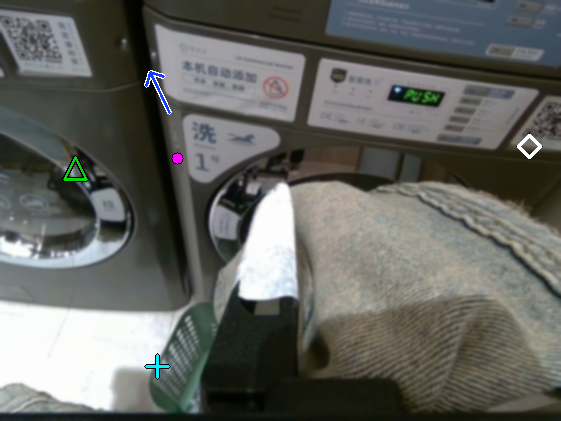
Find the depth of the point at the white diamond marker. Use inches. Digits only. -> 22.0
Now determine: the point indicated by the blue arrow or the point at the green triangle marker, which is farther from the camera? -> point at the green triangle marker
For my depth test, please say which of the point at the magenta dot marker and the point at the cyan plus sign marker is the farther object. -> point at the cyan plus sign marker
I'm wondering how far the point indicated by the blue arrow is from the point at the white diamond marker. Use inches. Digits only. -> 23.0
